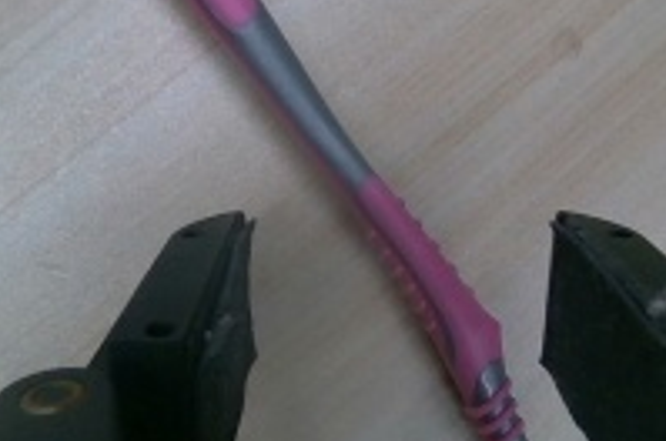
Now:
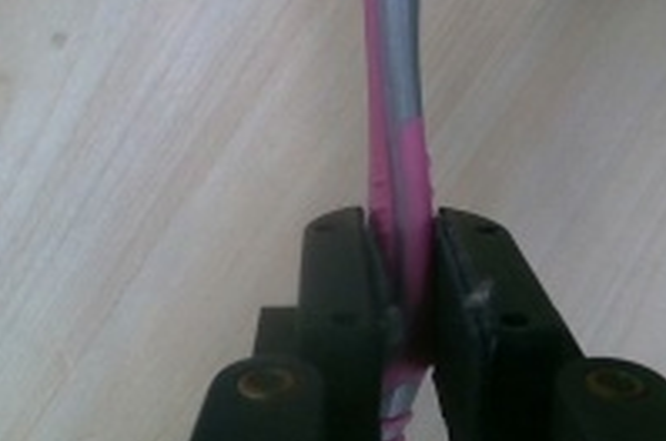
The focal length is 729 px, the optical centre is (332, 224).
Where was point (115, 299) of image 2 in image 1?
[156, 88]
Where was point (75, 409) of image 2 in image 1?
[51, 220]
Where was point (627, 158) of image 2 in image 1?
out of view
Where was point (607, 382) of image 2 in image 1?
on the gripper
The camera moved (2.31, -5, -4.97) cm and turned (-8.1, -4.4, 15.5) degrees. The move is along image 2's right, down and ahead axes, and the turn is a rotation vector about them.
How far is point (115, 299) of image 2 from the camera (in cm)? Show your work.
Match in image 1: (156, 88)
Lens distortion: small
With the camera's turn undone = (156, 88) rotated by (8.1, 4.4, -15.5) degrees = (165, 29)
Parallax in y = 29 - 299 = -270 px
Pixels from centre = 29 - 224 = -195 px
Depth = (focal length × move down - pixels from centre × move ahead) / parallax = (729 × (-5) - (-195) × (-4.97)) / (-270) = (-3645 - 969.15) / (-270) = -4614.15 / (-270) = 17.1 cm
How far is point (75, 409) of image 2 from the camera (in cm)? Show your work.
Match in image 1: (51, 220)
Lens distortion: small
With the camera's turn undone = (51, 220) rotated by (8.1, 4.4, -15.5) degrees = (107, 185)
Parallax in y = 185 - 409 = -224 px
Pixels from centre = 185 - 224 = -39 px
Depth = (focal length × move down - pixels from centre × move ahead) / parallax = (729 × (-5) - (-39) × (-4.97)) / (-224) = (-3645 - 193.83) / (-224) = -3838.83 / (-224) = 17.1 cm
